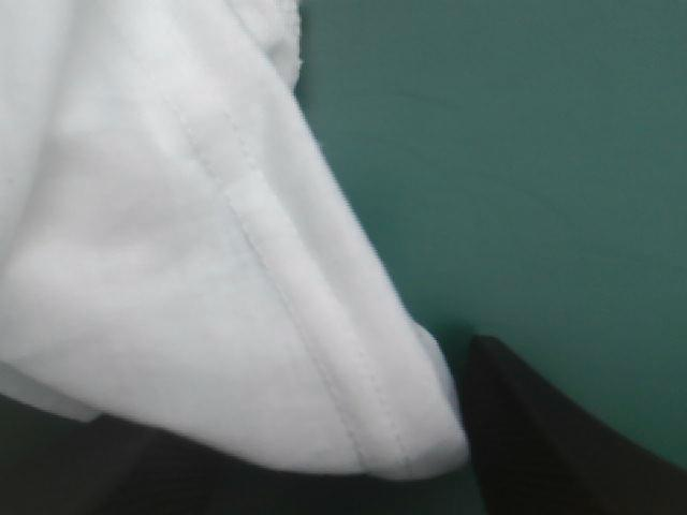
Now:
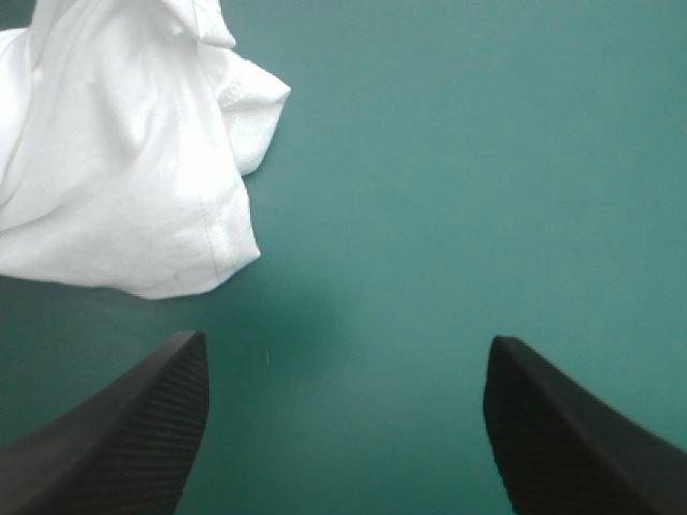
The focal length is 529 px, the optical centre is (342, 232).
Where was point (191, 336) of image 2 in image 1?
on the gripper
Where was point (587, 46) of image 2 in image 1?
out of view
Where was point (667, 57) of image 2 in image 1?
out of view
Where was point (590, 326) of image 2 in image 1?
out of view
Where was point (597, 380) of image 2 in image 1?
out of view
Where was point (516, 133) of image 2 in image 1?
out of view
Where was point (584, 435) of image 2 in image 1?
on the gripper
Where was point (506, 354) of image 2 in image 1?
on the gripper
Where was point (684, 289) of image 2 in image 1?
out of view
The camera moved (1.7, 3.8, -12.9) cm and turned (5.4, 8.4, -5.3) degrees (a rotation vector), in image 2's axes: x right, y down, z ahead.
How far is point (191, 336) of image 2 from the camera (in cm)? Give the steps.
Same point in image 1: it moves with the camera, so can't triangulate
Estimated depth ≈ 11.4 cm
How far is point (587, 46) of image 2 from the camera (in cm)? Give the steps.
Same point in image 1: out of view, so can't triangulate
Estimated depth ≈ 28.8 cm
